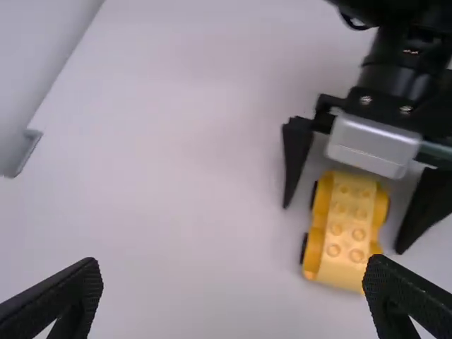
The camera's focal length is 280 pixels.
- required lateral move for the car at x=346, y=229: right
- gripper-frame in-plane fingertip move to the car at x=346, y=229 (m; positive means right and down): (0.086, 0.057)
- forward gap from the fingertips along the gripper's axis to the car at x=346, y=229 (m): 0.097
